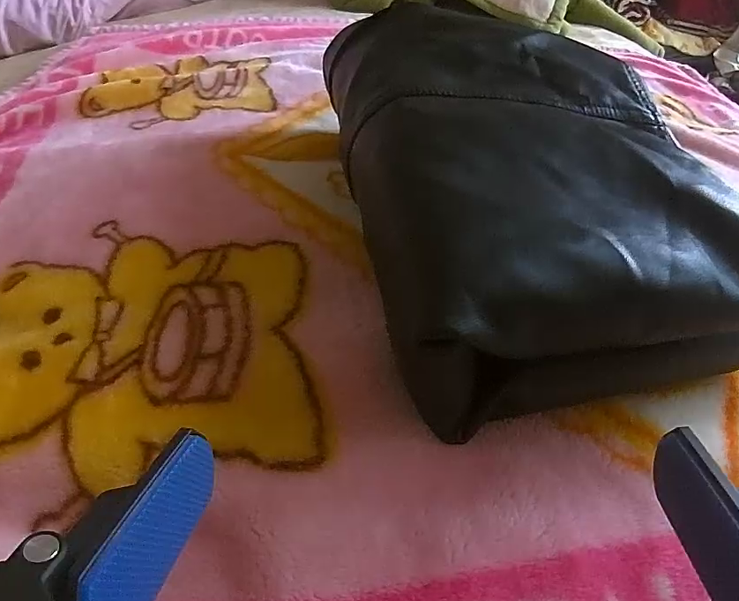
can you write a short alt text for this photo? a gripper reaches toward a folded, black leather-look item on a pink blanket with yellow cartoon bears.
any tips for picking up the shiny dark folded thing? grip a folded edge gently so it stays folded
What's the depth to the pink fleece blanket seen at [344, 563]? [millimeters] Return JSON. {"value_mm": 178}
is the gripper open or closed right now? open, jaws wide apart
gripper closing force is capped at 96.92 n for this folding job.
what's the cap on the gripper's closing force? the closing force is capped at 96.92 n.
